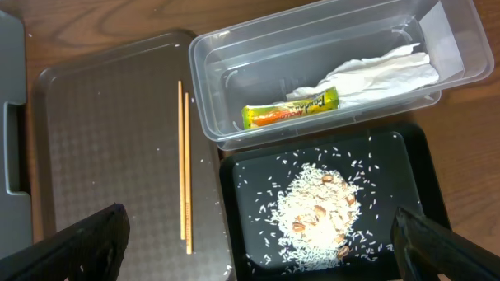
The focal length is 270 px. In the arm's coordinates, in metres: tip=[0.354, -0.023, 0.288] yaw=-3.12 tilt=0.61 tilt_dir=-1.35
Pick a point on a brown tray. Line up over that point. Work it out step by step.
Brown tray: at (104, 100)
Going straight down, the gripper lands at: (284, 190)
Gap right in the picture ≈ -0.295 m
Gap up in the picture ≈ 0.140 m
Picture right, in the arm's axes = (cos(yaw), sin(yaw)) = (cos(-3.12), sin(-3.12)) = (-1.000, -0.022)
Picture up, in the arm's axes = (-sin(yaw), cos(yaw)) = (0.022, -1.000)
Move = gap right × picture right + gap up × picture up = -0.295 × (-1.000, -0.022) + 0.140 × (0.022, -1.000) = (0.298, -0.134) m
Target = tip + move = (0.354, -0.023) + (0.298, -0.134) = (0.652, -0.157) m
Distance to move = √(0.298² + (-0.134)²) = 0.327 m
Lined up to begin with (within 0.02 m)? 0.327 ≥ 0.02, so no
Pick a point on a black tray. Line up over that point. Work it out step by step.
Black tray: at (404, 178)
Going straight down, the gripper lands at: (284, 190)
Gap right in the picture ≈ 0.161 m
Gap up in the picture ≈ 0.018 m
Picture right, in the arm's axes = (cos(yaw), sin(yaw)) = (cos(-3.12), sin(-3.12)) = (-1.000, -0.022)
Picture up, in the arm's axes = (-sin(yaw), cos(yaw)) = (0.022, -1.000)
Move = gap right × picture right + gap up × picture up = 0.161 × (-1.000, -0.022) + 0.018 × (0.022, -1.000) = (-0.161, -0.022) m
Target = tip + move = (0.354, -0.023) + (-0.161, -0.022) = (0.193, -0.045) m
Distance to move = √((-0.161)² + (-0.022)²) = 0.162 m
Lined up to begin with (within 0.02 m)? 0.162 ≥ 0.02, so no
